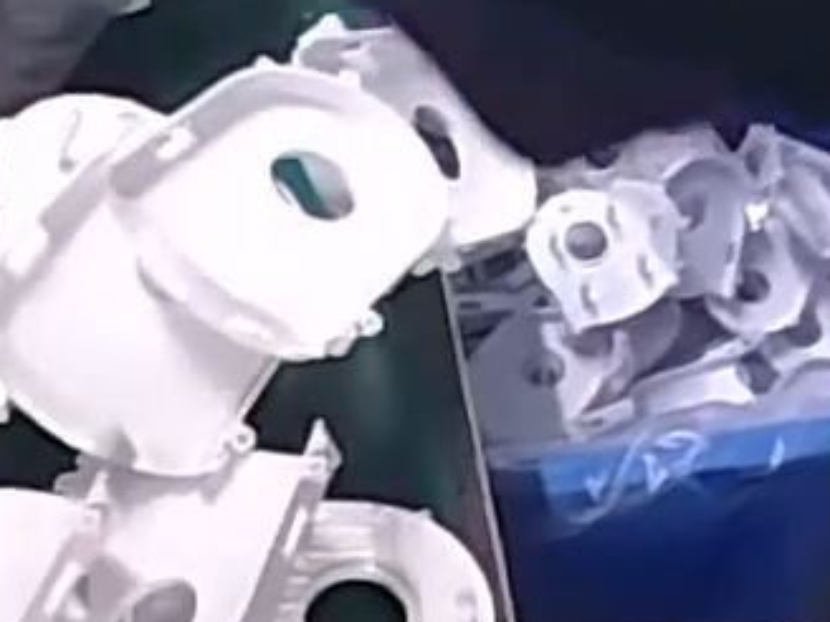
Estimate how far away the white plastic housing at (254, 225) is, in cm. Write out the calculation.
Edge pixels: (131, 150), (374, 331)
Real size ≈ 7.5 cm
Size in the image = √((374 − 131)² + (331 − 150)²) = 303 px
Focal length ≈ 1710 px
Distance from the camera = focal length × real size ÷ size in the image = 1710 × 7.5 ÷ 303 = 42.3 cm
